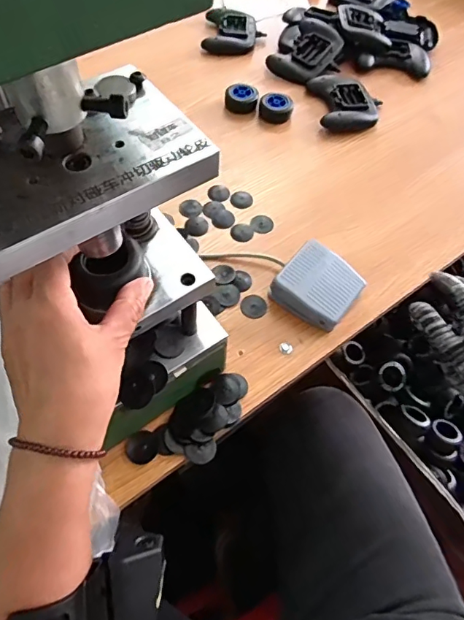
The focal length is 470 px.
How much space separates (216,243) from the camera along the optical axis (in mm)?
597

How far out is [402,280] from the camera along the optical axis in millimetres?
590

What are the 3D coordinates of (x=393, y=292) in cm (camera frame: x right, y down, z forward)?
(19.5, -2.2, 57.8)

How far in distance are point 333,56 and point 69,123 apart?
720 mm

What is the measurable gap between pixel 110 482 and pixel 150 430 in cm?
5.6

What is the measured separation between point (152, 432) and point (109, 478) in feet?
0.178

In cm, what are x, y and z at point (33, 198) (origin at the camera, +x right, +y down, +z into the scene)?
(-10.0, -5.6, 23.0)

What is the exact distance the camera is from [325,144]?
724mm

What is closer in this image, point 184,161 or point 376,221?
point 184,161

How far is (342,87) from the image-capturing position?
767 mm

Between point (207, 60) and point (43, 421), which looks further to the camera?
point (207, 60)

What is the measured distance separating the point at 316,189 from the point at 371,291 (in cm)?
17.8

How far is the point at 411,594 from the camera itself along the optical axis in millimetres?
497

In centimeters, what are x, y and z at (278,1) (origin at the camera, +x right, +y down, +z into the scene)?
(9.9, -65.5, 96.3)

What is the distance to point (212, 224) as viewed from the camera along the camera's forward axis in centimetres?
61.3

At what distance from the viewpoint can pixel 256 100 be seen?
73.1 centimetres

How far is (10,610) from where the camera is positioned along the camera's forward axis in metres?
0.247

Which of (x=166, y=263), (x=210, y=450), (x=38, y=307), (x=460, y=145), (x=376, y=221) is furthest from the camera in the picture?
(x=460, y=145)

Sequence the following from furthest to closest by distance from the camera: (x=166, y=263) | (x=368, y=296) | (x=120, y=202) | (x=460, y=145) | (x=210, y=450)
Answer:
(x=460, y=145)
(x=368, y=296)
(x=210, y=450)
(x=166, y=263)
(x=120, y=202)

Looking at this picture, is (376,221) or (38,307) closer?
(38,307)

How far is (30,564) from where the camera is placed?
24.8 centimetres

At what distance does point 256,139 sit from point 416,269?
311 millimetres

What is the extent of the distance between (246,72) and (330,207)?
341 mm
